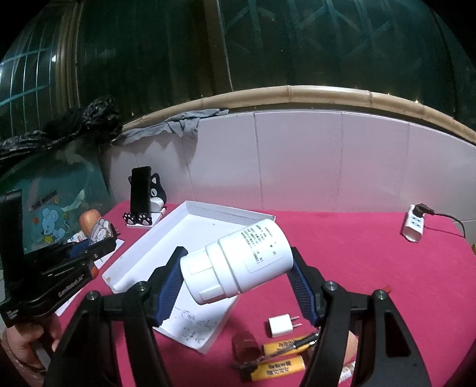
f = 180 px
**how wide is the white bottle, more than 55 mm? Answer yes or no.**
no

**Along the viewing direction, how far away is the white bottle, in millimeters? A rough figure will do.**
89 mm

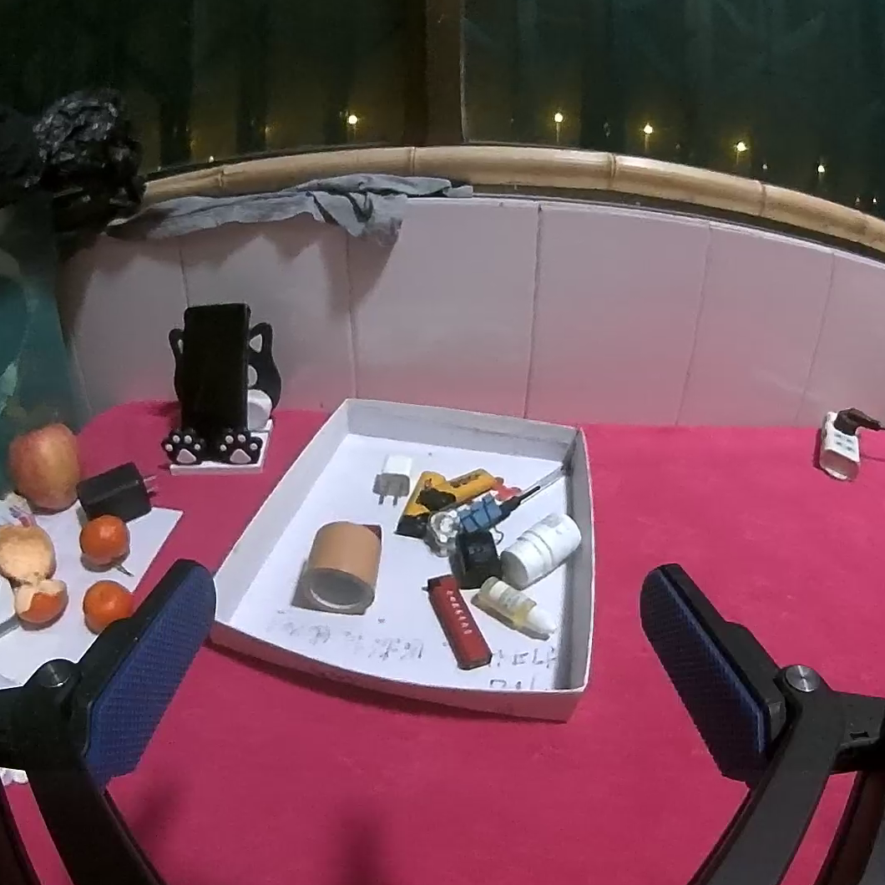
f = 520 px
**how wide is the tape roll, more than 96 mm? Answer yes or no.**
no

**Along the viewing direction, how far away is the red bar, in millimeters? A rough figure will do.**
339 mm

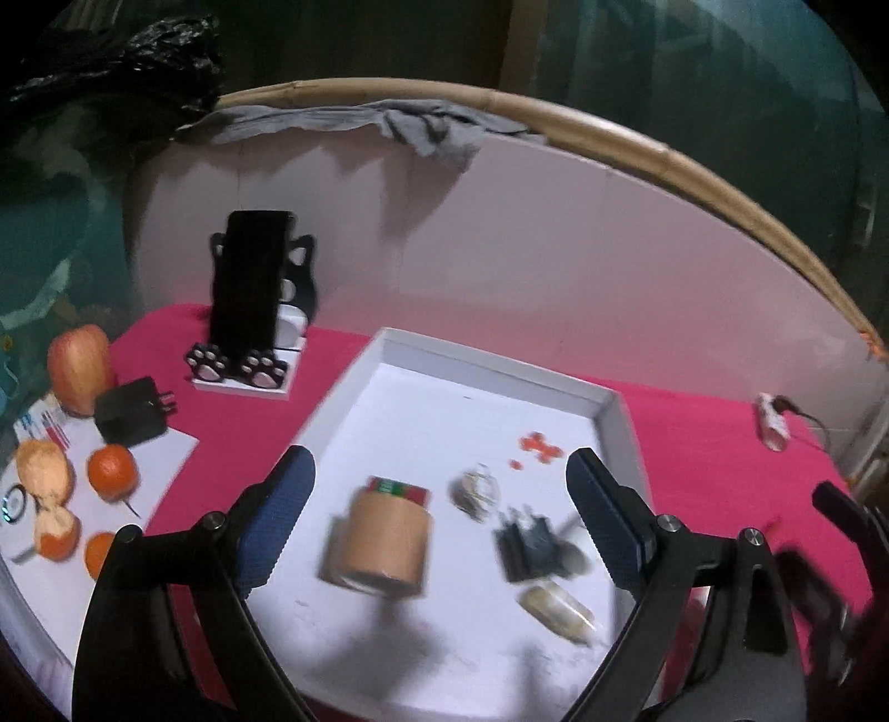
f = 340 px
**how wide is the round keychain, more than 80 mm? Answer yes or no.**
no

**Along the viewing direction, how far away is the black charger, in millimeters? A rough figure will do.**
193 mm

